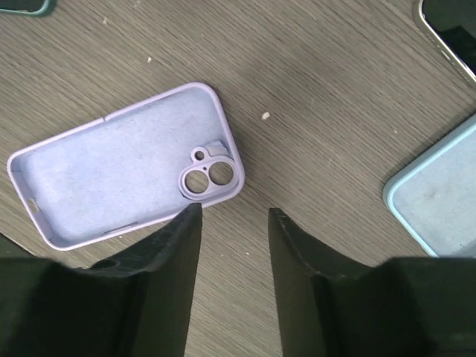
Quick check: fingertips to the light blue case at column 430, row 196, along the approach axis, how far? Give it in cm.
2.8 centimeters

Quick check: fingertips to the phone case at column 106, row 178, along the approach axis, how far? Give it in cm.
4.5 centimeters

Which way is the phone case at column 106, row 178 from the fingertips, left or right, and how far? Give it in cm.
8.8 centimeters left

to reach the light blue case at column 430, row 196 do the jaws go right?
Yes

